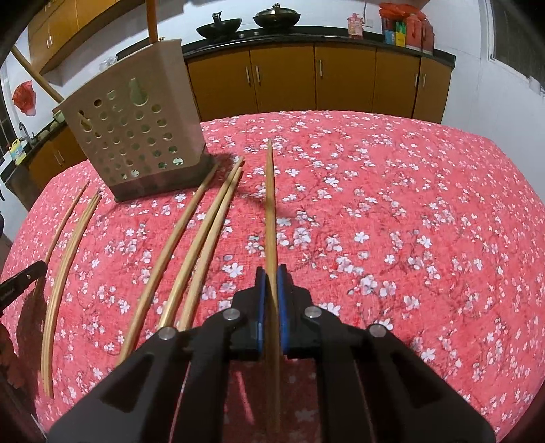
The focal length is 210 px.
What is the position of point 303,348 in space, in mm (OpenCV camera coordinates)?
(11, 43, 61)

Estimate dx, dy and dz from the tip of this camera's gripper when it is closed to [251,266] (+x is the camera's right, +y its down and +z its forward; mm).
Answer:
(-15, -7, 7)

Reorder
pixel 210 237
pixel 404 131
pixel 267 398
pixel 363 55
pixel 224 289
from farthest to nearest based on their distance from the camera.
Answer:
1. pixel 363 55
2. pixel 404 131
3. pixel 210 237
4. pixel 224 289
5. pixel 267 398

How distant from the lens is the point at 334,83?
107.3 centimetres

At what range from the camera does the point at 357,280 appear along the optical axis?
0.400 feet

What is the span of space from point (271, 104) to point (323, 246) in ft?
4.227

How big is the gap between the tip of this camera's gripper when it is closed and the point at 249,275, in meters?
0.016

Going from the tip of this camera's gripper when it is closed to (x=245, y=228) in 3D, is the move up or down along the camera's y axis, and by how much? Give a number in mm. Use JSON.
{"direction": "up", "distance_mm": 32}

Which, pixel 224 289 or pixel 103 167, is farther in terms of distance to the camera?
pixel 103 167

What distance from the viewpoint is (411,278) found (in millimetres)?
116

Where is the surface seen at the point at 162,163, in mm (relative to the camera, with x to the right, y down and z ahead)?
(-105, -56, 177)

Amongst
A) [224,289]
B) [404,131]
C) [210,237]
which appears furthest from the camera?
[404,131]

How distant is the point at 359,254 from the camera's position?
0.440ft

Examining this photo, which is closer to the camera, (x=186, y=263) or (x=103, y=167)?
(x=186, y=263)

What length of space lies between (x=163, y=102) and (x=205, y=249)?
0.121 m

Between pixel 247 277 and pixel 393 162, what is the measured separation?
0.197 metres

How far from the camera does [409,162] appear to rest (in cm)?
20.1

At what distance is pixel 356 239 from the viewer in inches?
5.59

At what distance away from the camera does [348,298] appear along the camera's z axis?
115 millimetres

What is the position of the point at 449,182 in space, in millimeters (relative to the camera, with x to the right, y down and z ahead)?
(206, -46, 175)

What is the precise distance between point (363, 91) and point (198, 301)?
4.901ft

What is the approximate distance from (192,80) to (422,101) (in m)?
1.639

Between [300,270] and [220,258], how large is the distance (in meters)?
0.056

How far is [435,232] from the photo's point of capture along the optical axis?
0.135 m

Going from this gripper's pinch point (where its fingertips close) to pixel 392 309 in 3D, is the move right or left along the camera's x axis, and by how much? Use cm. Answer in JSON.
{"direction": "right", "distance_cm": 7.3}

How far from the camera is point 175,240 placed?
15.5cm

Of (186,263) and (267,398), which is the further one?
(186,263)
